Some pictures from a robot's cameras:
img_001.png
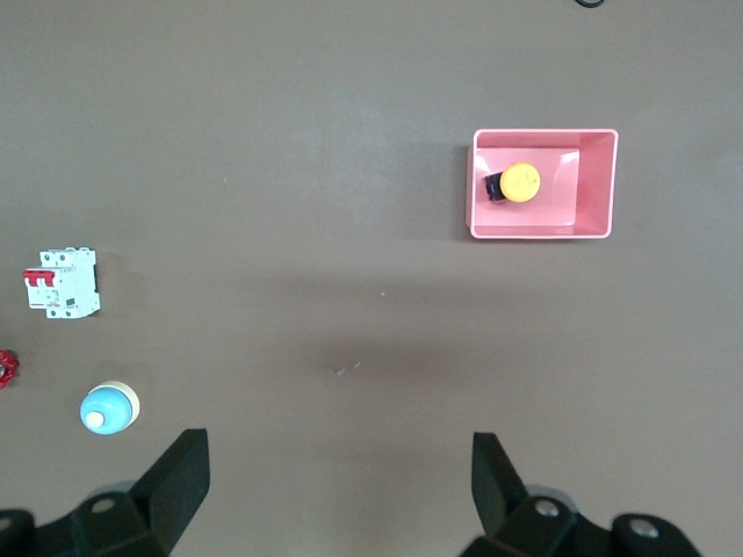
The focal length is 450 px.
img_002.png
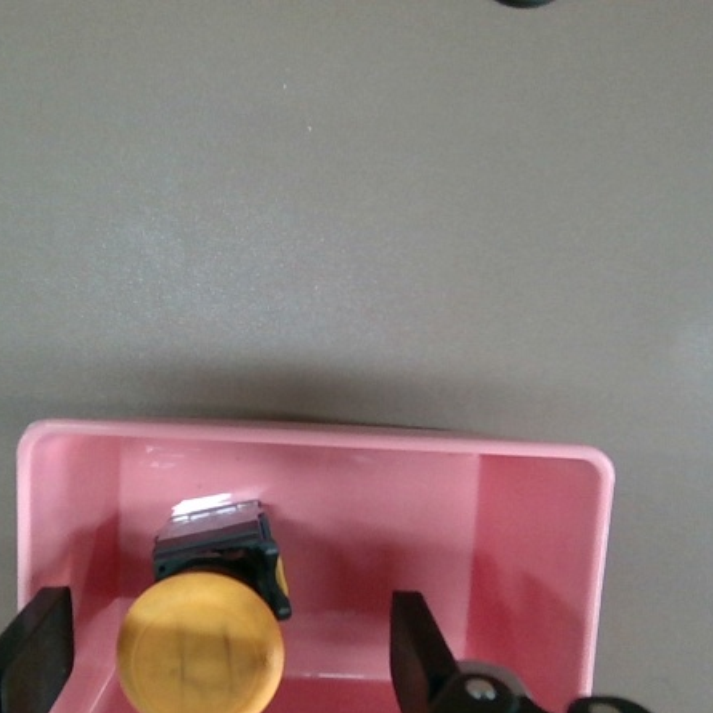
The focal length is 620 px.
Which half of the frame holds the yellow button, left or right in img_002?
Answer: Left.
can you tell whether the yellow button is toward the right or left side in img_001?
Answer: Right.
